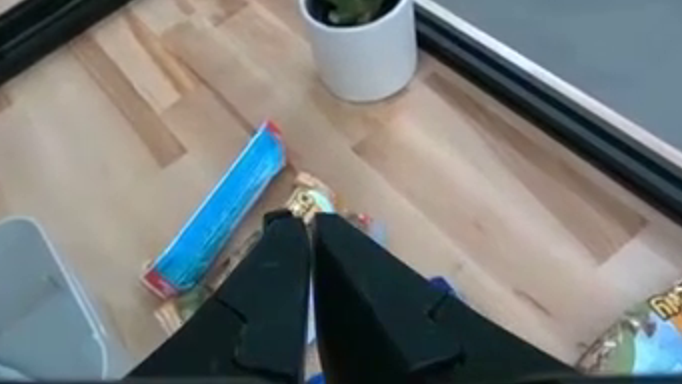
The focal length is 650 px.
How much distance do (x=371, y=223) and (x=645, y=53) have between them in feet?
4.434

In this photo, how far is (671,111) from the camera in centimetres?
144.3

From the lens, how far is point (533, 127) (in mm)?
440

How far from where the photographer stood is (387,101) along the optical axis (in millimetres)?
473

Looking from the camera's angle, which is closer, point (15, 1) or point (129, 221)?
point (129, 221)

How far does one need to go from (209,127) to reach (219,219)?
0.335ft

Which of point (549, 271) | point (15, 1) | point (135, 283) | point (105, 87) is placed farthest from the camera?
point (15, 1)

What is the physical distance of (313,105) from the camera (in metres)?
0.484

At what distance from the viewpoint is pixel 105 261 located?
43.7cm

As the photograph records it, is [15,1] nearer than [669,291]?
No

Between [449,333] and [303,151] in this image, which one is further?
[303,151]

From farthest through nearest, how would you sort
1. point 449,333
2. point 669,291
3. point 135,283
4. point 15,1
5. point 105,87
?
point 15,1
point 105,87
point 135,283
point 669,291
point 449,333

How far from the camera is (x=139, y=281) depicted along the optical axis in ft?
1.396

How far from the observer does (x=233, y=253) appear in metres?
0.419

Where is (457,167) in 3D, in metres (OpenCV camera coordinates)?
(0.073, -0.017, 0.434)

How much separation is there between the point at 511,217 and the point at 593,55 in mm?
1289

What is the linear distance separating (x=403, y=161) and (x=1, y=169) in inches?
12.72

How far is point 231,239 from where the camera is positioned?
428 millimetres

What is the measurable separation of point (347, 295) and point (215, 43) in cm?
48.8

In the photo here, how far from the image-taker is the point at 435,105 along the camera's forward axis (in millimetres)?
464

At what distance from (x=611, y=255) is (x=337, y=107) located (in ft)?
0.663

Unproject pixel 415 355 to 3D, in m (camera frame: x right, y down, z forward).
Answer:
(0.007, 0.016, 0.066)

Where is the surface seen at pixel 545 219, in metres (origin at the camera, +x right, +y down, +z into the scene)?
(0.118, 0.015, 0.404)
